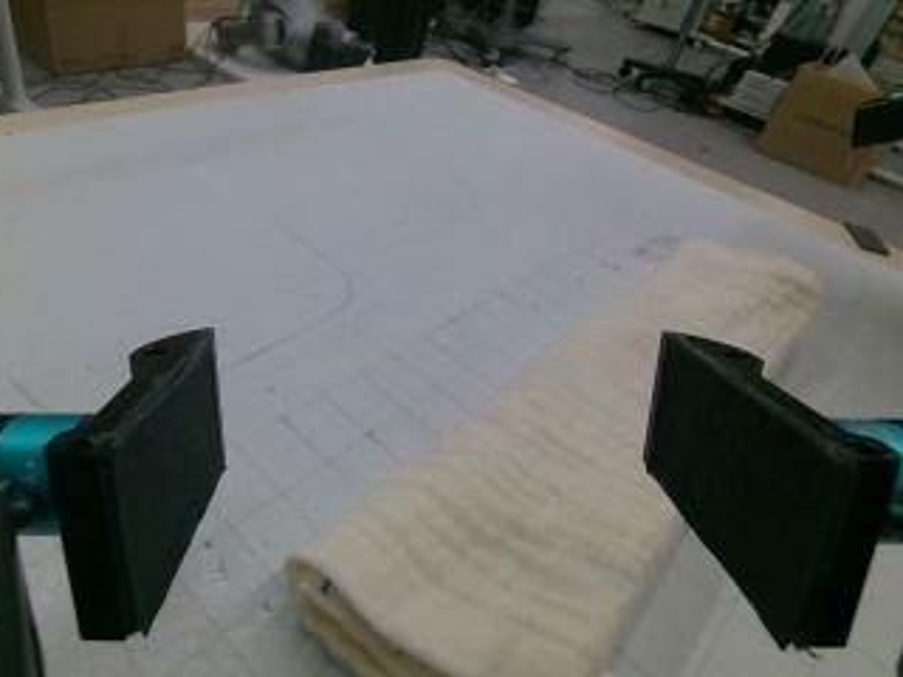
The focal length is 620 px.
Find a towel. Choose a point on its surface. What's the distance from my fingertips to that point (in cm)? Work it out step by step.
Where the fingertips would meet: pixel (428, 378), depth ≈ 11.4 cm
Towel: pixel (481, 574), depth ≈ 15.9 cm
Ahead = object depth − fingertip depth = 15.9 − 11.4 = 4.5 cm
Right of the fingertips ≈ 1.8 cm
Down from the fingertips ≈ 5.4 cm
Straight-line distance = √(ahead² + right² + down²) = √(4.5² + 1.8² + 5.4²) = 7.3 cm
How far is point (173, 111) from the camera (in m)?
0.409
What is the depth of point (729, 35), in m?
3.449
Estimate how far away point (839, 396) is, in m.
0.283
